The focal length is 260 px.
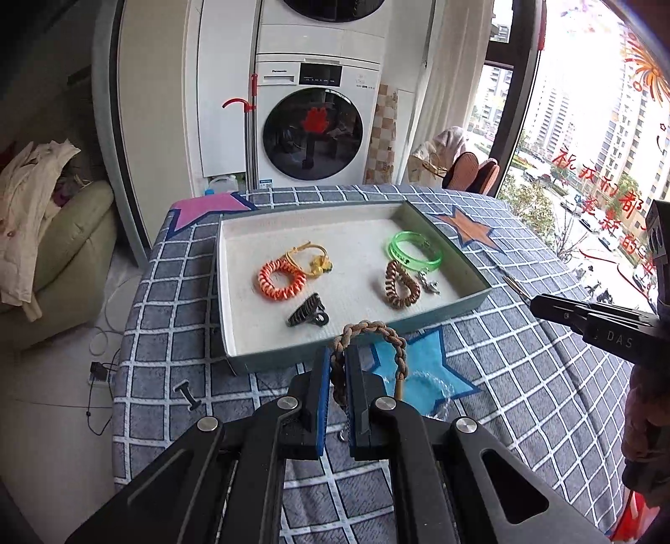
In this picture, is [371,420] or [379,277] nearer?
[371,420]

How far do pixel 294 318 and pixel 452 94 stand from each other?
1.276 meters

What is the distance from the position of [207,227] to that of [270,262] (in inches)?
6.09

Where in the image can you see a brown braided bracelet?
(385, 335)

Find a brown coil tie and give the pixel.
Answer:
(400, 285)

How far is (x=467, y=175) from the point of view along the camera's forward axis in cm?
84.9

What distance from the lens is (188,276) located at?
0.280 meters

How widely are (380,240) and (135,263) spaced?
125.2 centimetres

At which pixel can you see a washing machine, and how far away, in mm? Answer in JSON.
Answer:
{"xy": [314, 126], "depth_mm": 1056}

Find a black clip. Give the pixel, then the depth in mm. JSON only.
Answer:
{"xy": [308, 312], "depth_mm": 234}

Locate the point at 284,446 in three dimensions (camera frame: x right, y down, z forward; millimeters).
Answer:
(-16, 48, 65)

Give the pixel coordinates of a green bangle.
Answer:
(413, 251)

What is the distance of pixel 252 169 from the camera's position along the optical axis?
3.154 ft

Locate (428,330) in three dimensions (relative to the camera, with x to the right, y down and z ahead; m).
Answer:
(0.097, 0.047, 0.261)

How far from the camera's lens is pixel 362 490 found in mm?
146

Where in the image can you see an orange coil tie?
(279, 280)

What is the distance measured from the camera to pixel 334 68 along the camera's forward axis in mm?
865

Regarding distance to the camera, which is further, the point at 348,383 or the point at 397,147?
the point at 397,147

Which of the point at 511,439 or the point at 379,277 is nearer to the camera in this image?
the point at 511,439

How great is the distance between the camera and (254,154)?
91.7 cm

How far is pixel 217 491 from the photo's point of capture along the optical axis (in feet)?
0.158

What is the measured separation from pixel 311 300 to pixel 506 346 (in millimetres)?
232

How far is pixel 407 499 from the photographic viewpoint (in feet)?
0.135
